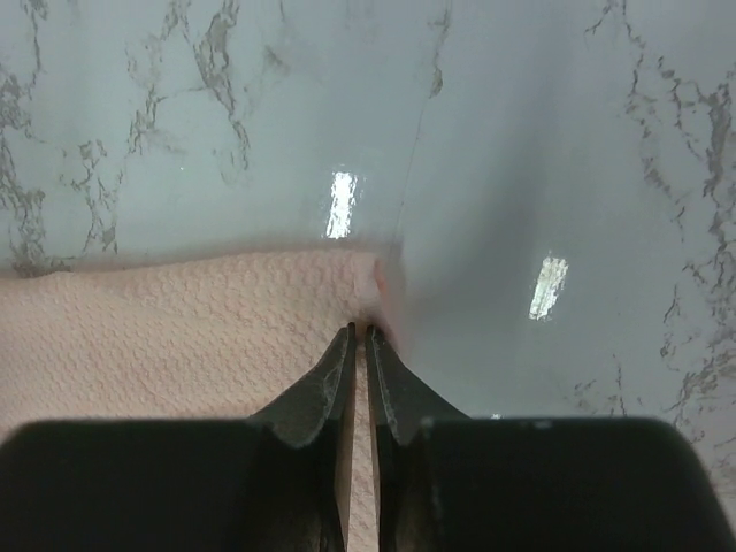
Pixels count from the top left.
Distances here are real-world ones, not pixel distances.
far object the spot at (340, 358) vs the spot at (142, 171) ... the spot at (142, 171)
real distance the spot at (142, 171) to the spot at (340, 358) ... 10.9 cm
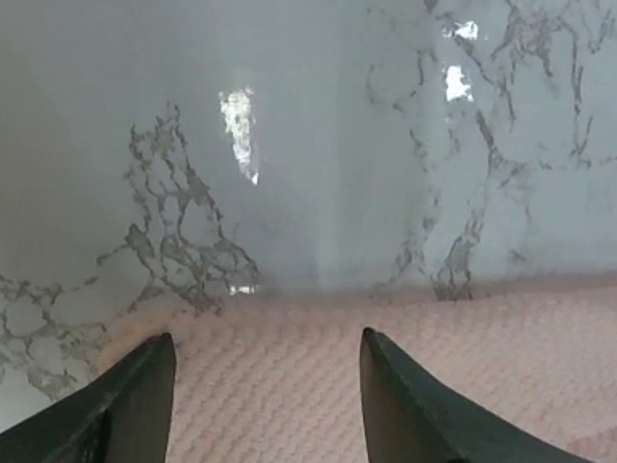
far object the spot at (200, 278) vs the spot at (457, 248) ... the spot at (457, 248)
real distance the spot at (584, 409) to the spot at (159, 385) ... 16.1 cm
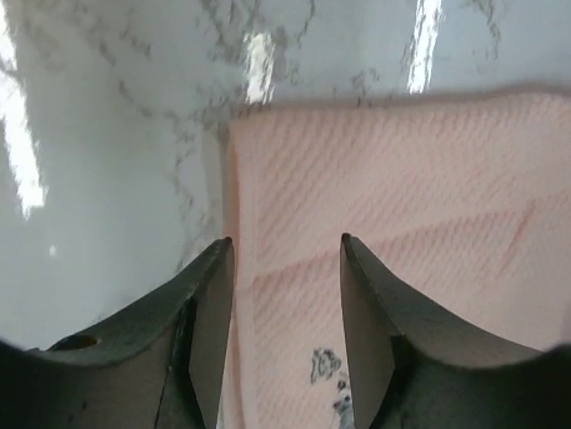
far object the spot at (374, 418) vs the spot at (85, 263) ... the spot at (85, 263)
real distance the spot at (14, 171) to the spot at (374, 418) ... 14.4 cm
